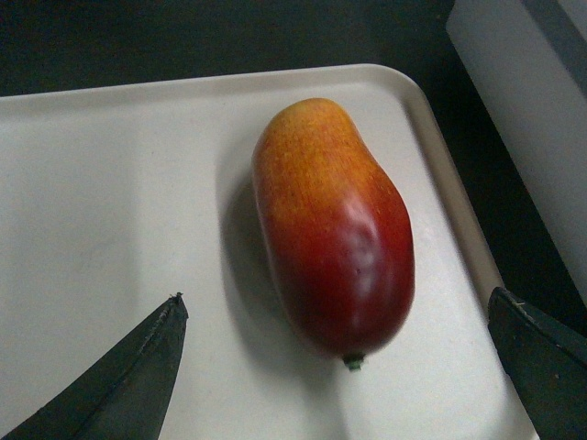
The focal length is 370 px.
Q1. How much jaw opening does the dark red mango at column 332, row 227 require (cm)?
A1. 5.4cm

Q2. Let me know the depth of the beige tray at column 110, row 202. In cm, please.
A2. 18.7cm

